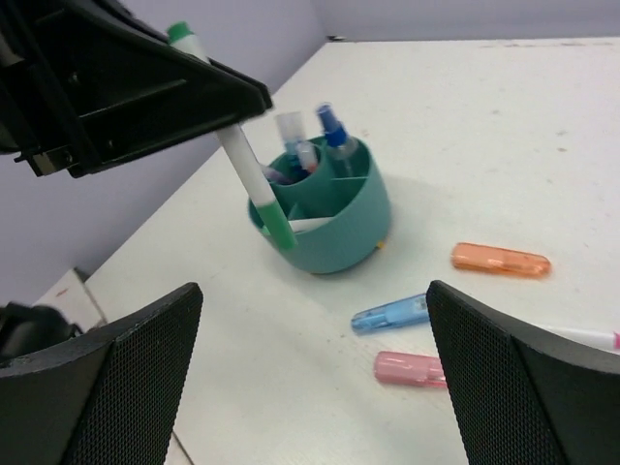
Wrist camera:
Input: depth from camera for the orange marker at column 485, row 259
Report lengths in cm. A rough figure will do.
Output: Around 36 cm.
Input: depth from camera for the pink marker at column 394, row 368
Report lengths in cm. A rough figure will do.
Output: Around 33 cm.
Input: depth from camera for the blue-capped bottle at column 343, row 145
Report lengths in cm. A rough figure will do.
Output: Around 38 cm.
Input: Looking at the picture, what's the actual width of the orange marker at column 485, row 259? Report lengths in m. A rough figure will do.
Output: Something like 0.02 m.
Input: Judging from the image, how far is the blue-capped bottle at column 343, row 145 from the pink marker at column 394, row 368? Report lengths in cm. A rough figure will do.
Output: ~22 cm
